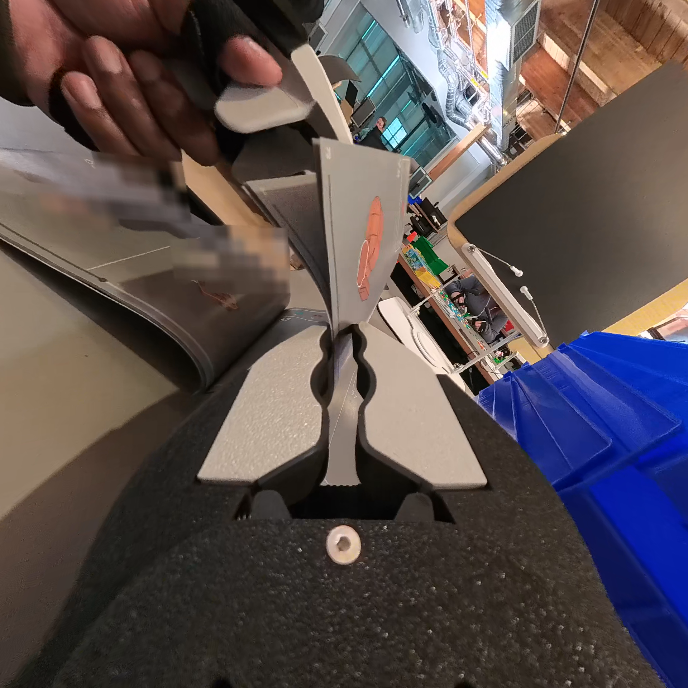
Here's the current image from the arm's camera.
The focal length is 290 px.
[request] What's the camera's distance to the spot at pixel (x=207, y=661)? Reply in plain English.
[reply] Measured from the camera, the spot at pixel (x=207, y=661) is 38 mm away.
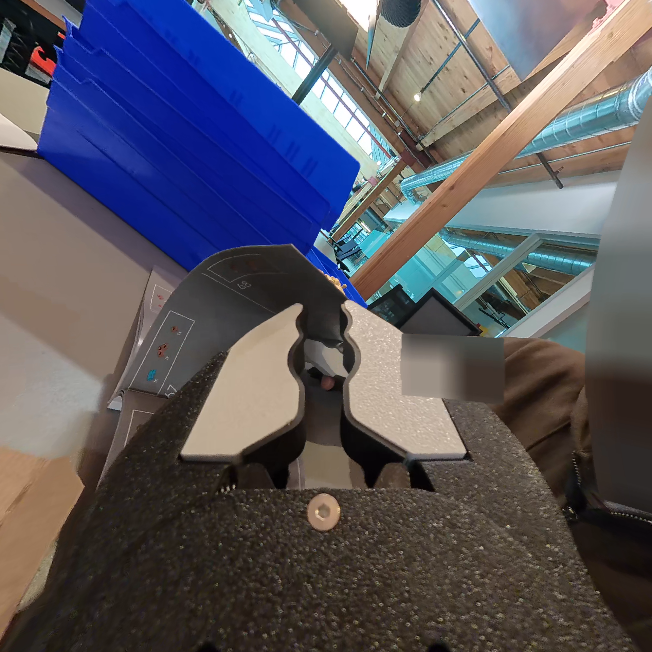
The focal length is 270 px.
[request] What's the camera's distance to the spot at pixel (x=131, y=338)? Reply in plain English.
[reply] Measured from the camera, the spot at pixel (x=131, y=338) is 213 mm away.
